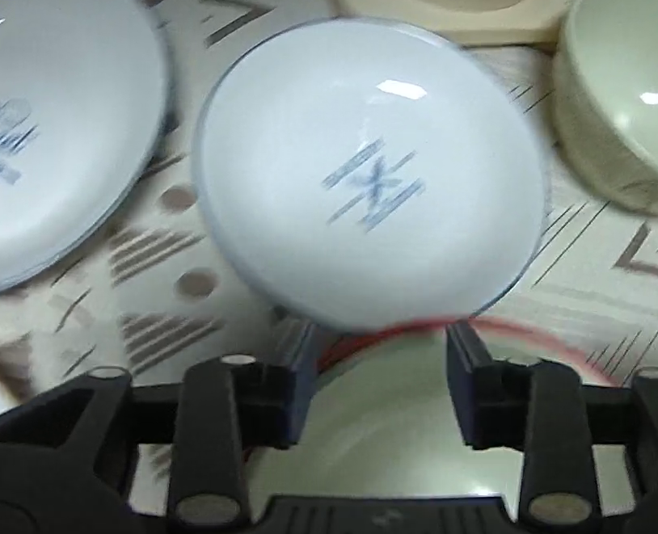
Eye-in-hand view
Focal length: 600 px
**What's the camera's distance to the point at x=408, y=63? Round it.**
~32 centimeters

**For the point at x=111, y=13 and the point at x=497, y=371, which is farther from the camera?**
the point at x=111, y=13

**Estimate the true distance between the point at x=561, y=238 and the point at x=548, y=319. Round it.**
~5 centimeters

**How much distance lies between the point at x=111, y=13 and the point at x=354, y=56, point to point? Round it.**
~14 centimeters

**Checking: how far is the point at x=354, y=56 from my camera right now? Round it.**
~31 centimeters

